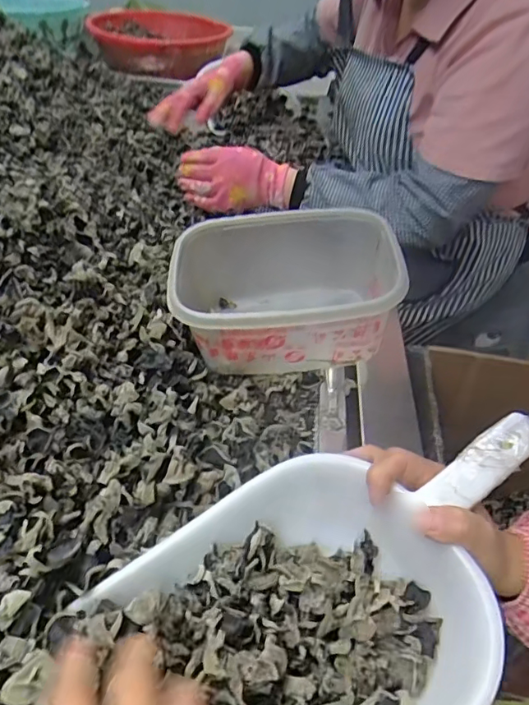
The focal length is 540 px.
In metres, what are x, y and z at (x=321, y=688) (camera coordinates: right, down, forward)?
(0.032, 0.187, 0.302)

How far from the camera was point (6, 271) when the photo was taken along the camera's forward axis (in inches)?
16.42

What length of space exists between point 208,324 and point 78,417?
0.420 ft

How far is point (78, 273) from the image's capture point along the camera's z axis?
0.45m

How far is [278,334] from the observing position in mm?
473

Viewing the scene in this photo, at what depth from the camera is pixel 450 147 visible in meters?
0.64

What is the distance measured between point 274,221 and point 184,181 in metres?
0.27

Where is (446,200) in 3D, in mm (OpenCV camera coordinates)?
(220, -183, 655)

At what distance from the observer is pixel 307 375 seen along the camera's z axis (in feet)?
1.74

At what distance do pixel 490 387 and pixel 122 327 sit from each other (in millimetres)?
582

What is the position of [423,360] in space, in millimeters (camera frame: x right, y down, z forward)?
(222, 11, 759)

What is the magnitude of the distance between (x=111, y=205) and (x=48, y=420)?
367mm

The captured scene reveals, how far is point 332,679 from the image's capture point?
30.3 cm

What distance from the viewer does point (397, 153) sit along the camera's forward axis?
778 millimetres

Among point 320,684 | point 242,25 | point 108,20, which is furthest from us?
point 108,20

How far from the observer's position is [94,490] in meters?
0.38

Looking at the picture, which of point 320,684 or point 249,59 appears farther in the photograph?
point 249,59

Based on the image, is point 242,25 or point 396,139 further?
point 242,25

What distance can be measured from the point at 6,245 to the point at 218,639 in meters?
0.32

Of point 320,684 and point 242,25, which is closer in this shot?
point 320,684

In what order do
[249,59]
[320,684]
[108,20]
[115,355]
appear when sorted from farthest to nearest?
[108,20], [249,59], [115,355], [320,684]

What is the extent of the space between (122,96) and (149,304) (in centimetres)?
74.7

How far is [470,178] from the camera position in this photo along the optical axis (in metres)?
0.64
